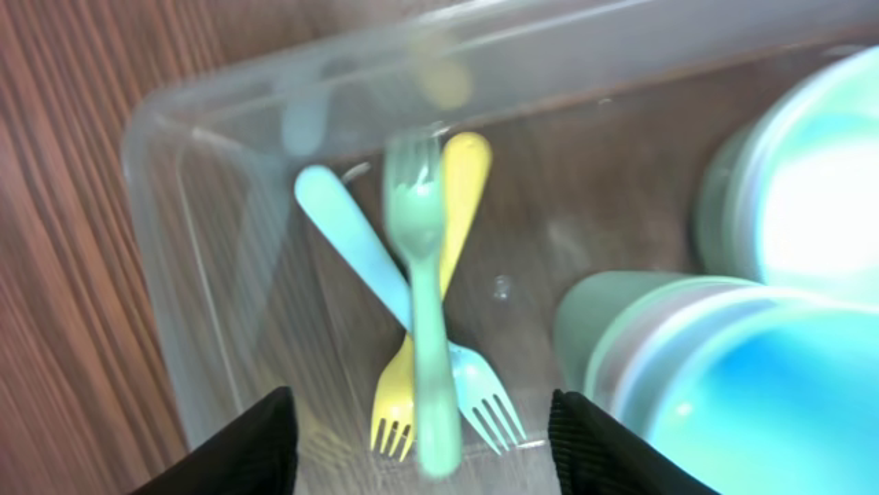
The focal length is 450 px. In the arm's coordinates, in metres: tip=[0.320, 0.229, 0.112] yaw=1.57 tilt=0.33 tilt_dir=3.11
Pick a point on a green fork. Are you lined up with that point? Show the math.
Green fork: at (414, 156)
Where the gripper would land: (434, 301)
Offset right in the image ≈ -0.009 m
Offset up in the image ≈ 0.066 m
Image right, in the arm's axes = (cos(yaw), sin(yaw)) = (cos(1.57), sin(1.57)) = (0.001, 1.000)
Image up, in the arm's axes = (-sin(yaw), cos(yaw)) = (-1.000, 0.001)
Move = offset right × image right + offset up × image up = -0.009 × (0.001, 1.000) + 0.066 × (-1.000, 0.001) = (-0.066, -0.009) m
Target = tip + move = (0.320, 0.229) + (-0.066, -0.009) = (0.254, 0.220) m
Length of the move = √((-0.066)² + (-0.009)²) = 0.067 m
Lined up (within 0.02 m)? 0.067 ≥ 0.02, so no
